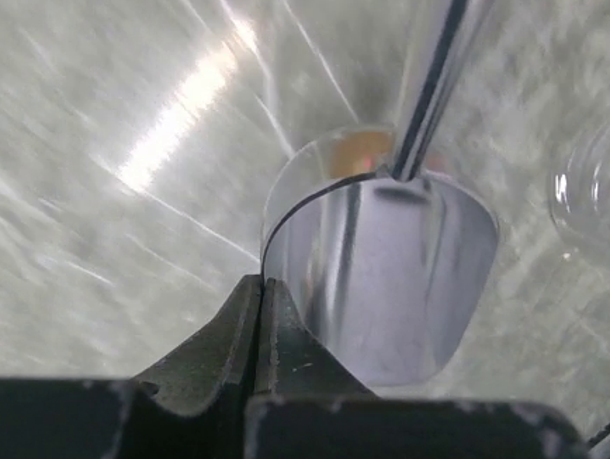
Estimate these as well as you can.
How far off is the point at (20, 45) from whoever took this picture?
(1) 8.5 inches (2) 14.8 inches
1

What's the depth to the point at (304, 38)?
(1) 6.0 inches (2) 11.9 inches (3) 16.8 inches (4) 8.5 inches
4

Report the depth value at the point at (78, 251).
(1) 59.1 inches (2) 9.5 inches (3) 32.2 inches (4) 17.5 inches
2

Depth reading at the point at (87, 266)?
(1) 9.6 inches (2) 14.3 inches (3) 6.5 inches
1

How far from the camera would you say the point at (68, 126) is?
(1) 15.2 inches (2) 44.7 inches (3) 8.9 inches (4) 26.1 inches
3

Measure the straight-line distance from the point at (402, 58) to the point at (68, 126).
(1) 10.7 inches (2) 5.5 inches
2

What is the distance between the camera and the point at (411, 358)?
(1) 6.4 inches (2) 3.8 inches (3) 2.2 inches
1

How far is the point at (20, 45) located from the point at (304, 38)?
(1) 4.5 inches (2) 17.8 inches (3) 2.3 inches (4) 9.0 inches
1

